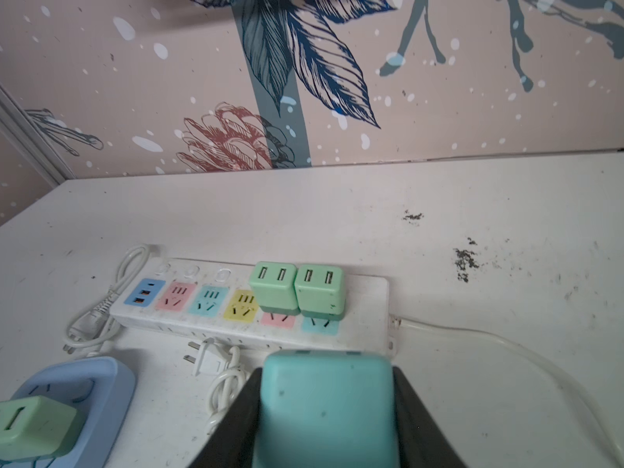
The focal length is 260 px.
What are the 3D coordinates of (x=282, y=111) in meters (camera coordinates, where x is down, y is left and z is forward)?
(-0.218, 0.055, 0.500)

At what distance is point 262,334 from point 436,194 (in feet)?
1.01

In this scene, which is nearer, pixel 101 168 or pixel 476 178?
pixel 476 178

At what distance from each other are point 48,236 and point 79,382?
373 mm

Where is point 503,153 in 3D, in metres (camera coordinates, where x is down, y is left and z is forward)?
(-0.138, -0.353, 0.459)

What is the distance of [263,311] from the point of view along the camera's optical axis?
0.27 metres

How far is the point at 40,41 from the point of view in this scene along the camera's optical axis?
1.656 ft

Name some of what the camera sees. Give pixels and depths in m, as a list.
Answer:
- teal plug (327, 405): 0.075 m
- white power strip (363, 291): 0.260 m

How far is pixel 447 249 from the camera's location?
0.31m

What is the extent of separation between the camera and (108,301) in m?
0.34

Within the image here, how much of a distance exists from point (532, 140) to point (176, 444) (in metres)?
0.63

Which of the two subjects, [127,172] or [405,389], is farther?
[127,172]

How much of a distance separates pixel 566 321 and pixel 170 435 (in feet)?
1.21

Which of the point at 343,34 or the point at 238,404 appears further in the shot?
the point at 343,34

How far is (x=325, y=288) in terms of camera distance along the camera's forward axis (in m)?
0.22

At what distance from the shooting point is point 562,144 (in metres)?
0.43

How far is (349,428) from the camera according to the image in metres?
0.07

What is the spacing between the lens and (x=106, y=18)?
46.0 centimetres
